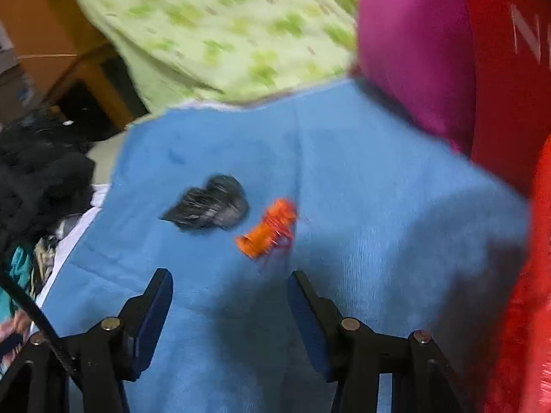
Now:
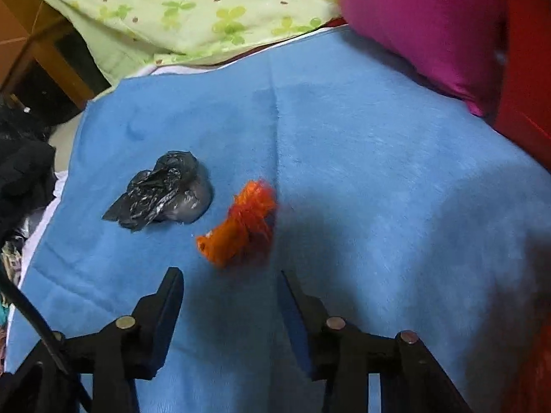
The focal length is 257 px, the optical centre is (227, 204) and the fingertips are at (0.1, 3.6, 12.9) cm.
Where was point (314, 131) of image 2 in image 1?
[328, 165]
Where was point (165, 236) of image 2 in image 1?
[208, 238]
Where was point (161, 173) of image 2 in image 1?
[211, 188]
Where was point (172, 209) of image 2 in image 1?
[218, 216]
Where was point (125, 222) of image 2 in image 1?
[180, 222]
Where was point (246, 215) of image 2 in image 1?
[276, 222]
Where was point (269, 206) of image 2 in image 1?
[292, 218]
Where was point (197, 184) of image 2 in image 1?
[239, 199]
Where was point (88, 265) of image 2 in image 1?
[132, 260]
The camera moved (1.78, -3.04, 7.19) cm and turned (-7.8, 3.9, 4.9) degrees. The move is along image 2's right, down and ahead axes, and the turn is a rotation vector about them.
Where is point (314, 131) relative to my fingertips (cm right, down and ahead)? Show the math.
Match in image 1: (328, 165)
Lens distortion: small
Corrected for the turn = (328, 165) rotated by (7.8, -3.9, -4.9) degrees = (306, 122)
Disparity in y = 122 - 131 = -9 px, too small to triangulate
Depth ≈ 23.2 cm
Right of the camera ≈ 8.5 cm
Down from the camera ≈ -7.1 cm
Offset = (right, down, depth) - fingertips = (8.5, -7.1, 23.2) - (0.1, 3.6, 12.9) = (8.4, -10.7, 10.3) cm
Would closing now pinch that exact spot? no
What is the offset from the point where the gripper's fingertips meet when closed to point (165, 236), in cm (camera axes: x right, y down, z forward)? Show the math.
Match in image 1: (208, 238)
Lens distortion: small
Corrected for the turn = (208, 238) rotated by (7.8, -3.9, -4.9) degrees = (192, 205)
Disparity in y = 205 - 236 = -31 px
Pixels from centre = 205 - 204 = 1 px
Depth = (focal length · move down - pixels from centre · move ahead) / disparity = (257 · (-3.04) - 1 · 7.19) / (-31) = (-781.28 - 7.19) / (-31) = -788.47 / (-31) = 25.4 cm
Right of the camera ≈ -6.3 cm
Down from the camera ≈ 3.2 cm
Offset = (right, down, depth) - fingertips = (-6.3, 3.2, 25.4) - (0.1, 3.6, 12.9) = (-6.4, -0.4, 12.5) cm
Would closing now pinch that exact spot? no
